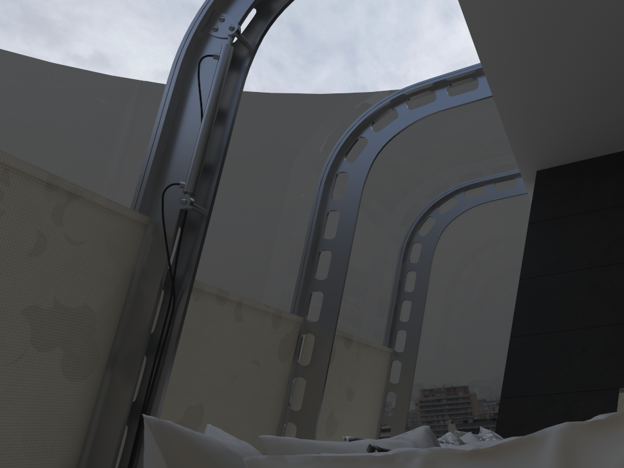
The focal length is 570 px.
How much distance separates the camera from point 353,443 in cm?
150

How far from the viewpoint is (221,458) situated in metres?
0.91

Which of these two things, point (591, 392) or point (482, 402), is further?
point (482, 402)

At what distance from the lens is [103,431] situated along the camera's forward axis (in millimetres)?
2394

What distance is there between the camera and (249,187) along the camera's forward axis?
11.1ft

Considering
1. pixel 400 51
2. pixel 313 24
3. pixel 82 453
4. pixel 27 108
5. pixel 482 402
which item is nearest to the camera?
pixel 27 108

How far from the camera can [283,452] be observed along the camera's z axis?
1461 mm

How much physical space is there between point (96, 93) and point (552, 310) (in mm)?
3506

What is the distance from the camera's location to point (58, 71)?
7.28 ft

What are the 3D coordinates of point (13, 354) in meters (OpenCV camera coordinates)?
(-1.08, 0.43, 2.08)

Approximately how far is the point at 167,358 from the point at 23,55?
132 centimetres

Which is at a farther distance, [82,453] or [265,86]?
[265,86]

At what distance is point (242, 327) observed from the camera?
3.31 m

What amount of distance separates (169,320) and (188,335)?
1.36 ft

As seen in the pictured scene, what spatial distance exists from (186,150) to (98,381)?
3.56 feet

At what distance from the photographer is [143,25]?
8.43 feet

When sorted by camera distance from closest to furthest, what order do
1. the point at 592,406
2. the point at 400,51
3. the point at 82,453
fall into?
the point at 82,453 → the point at 400,51 → the point at 592,406

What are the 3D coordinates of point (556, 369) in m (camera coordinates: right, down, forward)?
(1.79, 0.99, 4.16)

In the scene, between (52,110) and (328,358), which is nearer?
(52,110)

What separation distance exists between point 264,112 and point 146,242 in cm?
122

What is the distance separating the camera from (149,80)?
2630mm

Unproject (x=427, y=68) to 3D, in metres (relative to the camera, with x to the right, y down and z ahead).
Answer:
(0.78, -1.12, 3.85)

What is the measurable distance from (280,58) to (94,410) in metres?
2.12
